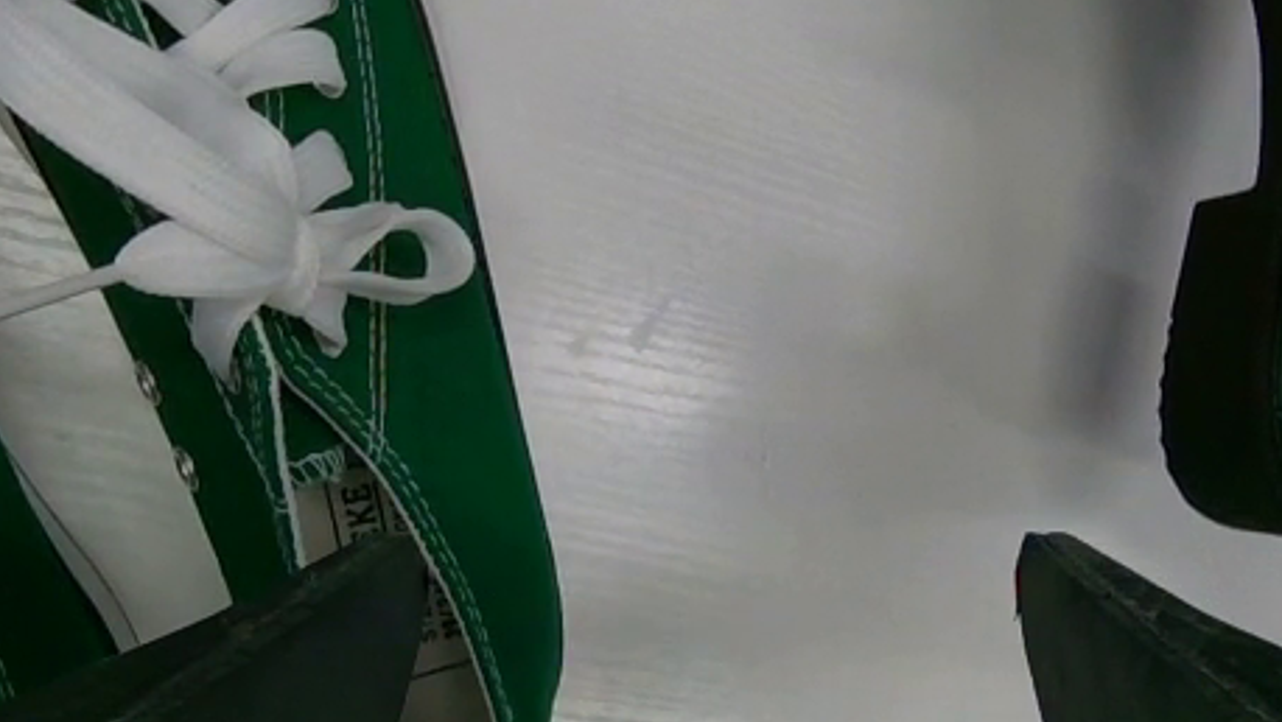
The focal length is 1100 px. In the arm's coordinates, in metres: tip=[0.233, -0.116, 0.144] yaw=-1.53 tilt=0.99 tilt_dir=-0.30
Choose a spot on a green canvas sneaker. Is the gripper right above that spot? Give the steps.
Green canvas sneaker: at (172, 127)
Where the gripper would land: (522, 518)
Gap right in the picture ≈ -0.068 m
Gap up in the picture ≈ 0.059 m
Picture right, in the arm's axes = (cos(yaw), sin(yaw)) = (cos(-1.53), sin(-1.53)) = (0.041, -0.999)
Picture up, in the arm's axes = (-sin(yaw), cos(yaw)) = (0.999, 0.041)
Move = gap right × picture right + gap up × picture up = -0.068 × (0.041, -0.999) + 0.059 × (0.999, 0.041) = (0.056, 0.070) m
Goal = tip + move = (0.233, -0.116) + (0.056, 0.070) = (0.289, -0.046) m
Distance to move = √(0.056² + 0.070²) = 0.090 m
Lined up (within 0.02 m)? 0.090 ≥ 0.02, so no
